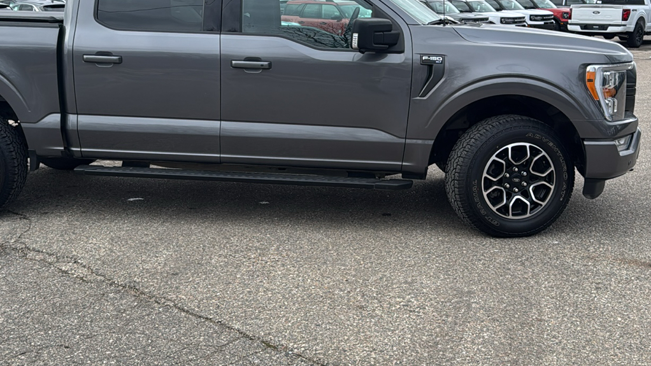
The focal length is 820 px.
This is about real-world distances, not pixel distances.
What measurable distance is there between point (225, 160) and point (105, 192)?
1.58 meters

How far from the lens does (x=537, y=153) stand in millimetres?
5399

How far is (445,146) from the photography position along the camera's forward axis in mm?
5978

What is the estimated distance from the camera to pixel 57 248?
5.11m

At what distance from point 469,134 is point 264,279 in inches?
69.2

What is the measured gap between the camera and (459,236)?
5.56m

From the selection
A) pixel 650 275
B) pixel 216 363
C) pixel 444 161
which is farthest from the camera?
pixel 444 161

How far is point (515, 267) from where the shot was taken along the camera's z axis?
4.97 meters

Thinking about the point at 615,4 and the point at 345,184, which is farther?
the point at 615,4

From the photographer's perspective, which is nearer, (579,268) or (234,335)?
(234,335)

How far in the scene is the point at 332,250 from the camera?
5200mm

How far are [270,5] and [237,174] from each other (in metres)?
1.15

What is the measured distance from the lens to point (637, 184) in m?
7.13

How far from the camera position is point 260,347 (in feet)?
12.4

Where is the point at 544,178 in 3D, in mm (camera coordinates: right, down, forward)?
(1431, -32, 5449)

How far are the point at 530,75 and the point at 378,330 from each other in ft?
7.13

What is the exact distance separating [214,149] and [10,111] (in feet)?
5.59

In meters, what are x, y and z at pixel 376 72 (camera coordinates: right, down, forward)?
(0.32, -0.71, 5.27)

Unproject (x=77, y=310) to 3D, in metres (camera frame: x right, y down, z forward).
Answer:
(-1.26, 0.65, 4.11)

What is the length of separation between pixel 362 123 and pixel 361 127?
30 mm

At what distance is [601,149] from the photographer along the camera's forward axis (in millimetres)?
5401

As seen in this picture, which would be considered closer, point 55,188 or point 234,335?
point 234,335

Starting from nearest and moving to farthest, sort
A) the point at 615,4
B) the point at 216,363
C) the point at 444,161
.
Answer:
the point at 216,363, the point at 444,161, the point at 615,4
